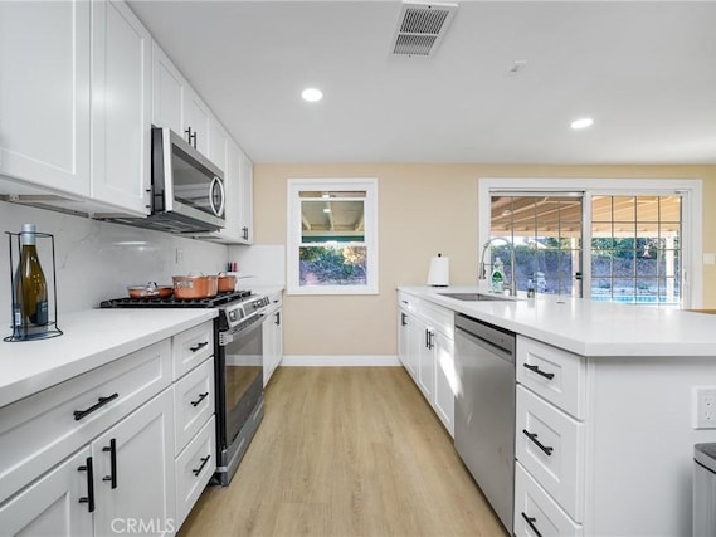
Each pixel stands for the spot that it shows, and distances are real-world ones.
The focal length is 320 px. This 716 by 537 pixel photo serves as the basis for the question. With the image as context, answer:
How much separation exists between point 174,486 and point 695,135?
4.82 meters

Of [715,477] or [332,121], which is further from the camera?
[332,121]

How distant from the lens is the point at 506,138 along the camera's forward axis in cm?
316

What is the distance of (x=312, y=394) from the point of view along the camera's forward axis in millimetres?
2892

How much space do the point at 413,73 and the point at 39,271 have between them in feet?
6.96

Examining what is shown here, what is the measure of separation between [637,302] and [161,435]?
16.9 ft

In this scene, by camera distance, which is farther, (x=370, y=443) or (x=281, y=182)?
(x=281, y=182)

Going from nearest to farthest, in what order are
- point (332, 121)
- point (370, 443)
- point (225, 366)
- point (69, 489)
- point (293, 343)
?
point (69, 489)
point (225, 366)
point (370, 443)
point (332, 121)
point (293, 343)

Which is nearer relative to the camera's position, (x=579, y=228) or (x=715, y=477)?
(x=715, y=477)

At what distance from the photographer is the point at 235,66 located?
1966mm

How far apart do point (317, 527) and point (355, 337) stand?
2.42m

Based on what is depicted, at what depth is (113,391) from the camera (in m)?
0.92

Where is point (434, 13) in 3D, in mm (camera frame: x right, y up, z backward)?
(366, 1223, -1562)

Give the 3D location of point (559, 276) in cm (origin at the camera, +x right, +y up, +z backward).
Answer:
(249, -10, -406)

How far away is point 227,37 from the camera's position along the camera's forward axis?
173cm

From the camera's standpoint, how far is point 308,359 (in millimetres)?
3768

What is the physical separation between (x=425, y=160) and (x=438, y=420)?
9.04ft

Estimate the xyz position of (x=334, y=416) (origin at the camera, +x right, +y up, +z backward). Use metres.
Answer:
(-0.18, -1.13, -2.45)

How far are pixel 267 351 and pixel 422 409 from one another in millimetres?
1401

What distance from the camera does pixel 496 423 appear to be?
1.41 m

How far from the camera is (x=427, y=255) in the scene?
3.91 metres

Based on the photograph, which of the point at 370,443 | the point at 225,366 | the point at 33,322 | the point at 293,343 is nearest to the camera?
the point at 33,322

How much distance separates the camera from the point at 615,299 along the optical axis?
4091mm
